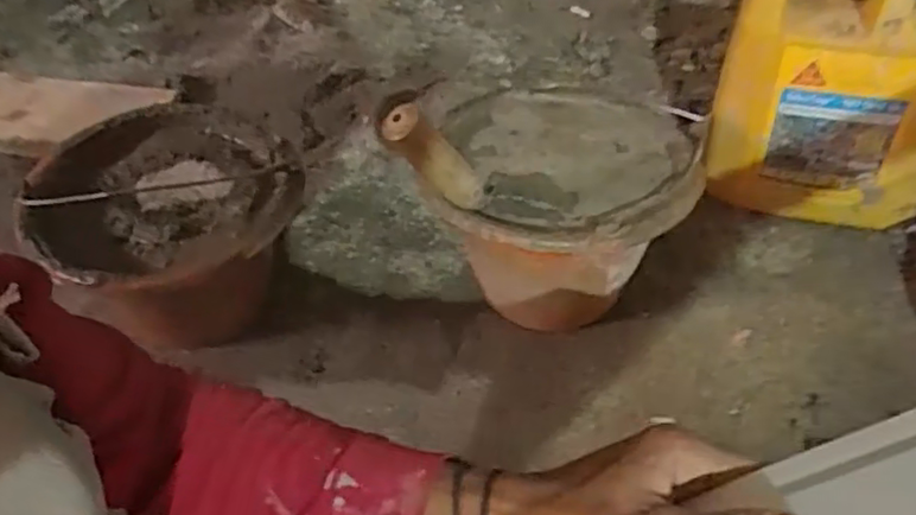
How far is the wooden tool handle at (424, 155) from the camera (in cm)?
61.4
